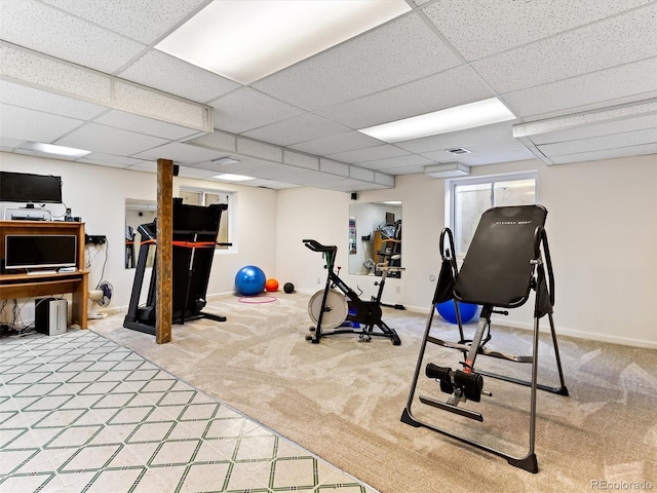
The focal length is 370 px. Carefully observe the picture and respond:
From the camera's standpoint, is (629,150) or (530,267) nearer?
(530,267)

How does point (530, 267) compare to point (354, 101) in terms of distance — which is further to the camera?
point (354, 101)

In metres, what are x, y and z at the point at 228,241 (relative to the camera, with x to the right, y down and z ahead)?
(-2.19, -0.10, 7.99)

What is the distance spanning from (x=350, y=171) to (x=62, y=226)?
4002 mm

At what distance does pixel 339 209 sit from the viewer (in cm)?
753

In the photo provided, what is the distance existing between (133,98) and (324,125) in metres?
1.67

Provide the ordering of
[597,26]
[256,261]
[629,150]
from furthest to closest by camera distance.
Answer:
[256,261] > [629,150] > [597,26]

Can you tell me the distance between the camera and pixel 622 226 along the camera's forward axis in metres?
4.53

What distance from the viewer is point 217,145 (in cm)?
384

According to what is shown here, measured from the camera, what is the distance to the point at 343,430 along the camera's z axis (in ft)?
7.90

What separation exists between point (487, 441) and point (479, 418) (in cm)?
35

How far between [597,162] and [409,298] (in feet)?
11.0

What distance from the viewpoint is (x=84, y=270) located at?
16.4ft

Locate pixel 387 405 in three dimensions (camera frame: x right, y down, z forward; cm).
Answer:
(45, 121, 278)

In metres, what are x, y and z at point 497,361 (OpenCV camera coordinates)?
(1.77, 1.20, 3.82)

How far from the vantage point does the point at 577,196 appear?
15.8ft

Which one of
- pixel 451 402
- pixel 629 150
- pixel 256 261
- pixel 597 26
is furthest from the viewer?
pixel 256 261

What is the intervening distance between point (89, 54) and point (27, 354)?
3282 millimetres

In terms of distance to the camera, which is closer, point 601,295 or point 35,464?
point 35,464

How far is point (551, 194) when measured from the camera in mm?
5012

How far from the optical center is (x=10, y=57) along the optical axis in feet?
7.12

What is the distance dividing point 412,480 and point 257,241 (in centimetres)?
682

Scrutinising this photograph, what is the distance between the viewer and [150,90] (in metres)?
2.80
